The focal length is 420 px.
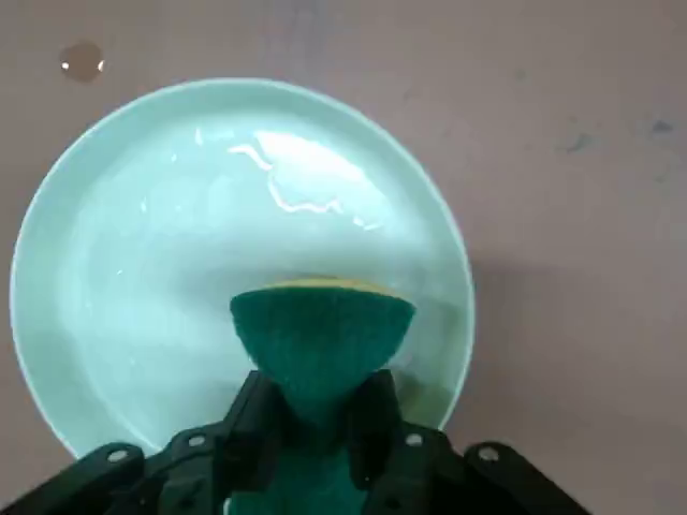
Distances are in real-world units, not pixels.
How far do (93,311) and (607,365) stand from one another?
0.733 feet

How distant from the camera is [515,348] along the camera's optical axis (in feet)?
0.588

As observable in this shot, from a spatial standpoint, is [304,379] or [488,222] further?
[488,222]

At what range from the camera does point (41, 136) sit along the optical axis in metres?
0.176

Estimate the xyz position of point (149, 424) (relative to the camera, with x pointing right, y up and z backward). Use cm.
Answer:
(-8.7, -7.2, -18.2)

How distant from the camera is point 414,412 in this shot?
17.2cm

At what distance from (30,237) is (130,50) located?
0.086m

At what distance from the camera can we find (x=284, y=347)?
126 millimetres

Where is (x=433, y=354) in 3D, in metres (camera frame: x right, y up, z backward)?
(0.035, -0.038, -0.170)

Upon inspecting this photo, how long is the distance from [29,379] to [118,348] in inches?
1.34

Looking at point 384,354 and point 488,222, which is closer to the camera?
point 384,354

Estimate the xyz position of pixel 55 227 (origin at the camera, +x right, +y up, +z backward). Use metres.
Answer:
(-0.118, 0.014, -0.166)

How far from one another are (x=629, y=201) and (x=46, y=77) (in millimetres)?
248

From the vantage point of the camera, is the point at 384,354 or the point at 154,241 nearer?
the point at 384,354

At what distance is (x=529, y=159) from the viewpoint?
170 mm

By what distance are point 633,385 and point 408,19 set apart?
18.2cm

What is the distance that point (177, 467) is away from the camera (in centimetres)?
9.1

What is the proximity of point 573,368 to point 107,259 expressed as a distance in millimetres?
206

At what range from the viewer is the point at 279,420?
0.394 feet

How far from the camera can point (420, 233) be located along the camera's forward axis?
6.56 inches

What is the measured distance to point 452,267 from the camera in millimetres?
161
